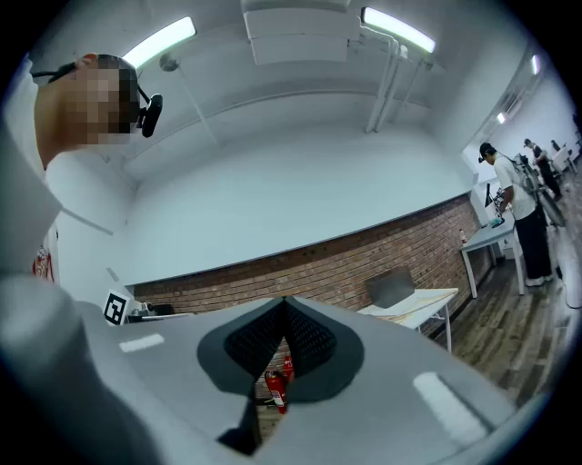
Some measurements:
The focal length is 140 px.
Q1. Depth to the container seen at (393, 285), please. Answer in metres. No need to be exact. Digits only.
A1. 0.86

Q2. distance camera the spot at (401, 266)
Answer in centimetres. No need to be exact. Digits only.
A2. 112

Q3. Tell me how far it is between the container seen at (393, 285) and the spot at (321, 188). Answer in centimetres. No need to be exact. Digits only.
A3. 107

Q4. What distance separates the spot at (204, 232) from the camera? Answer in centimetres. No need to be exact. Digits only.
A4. 122

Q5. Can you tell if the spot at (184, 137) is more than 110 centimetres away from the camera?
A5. yes

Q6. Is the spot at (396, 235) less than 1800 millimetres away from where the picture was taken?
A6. yes

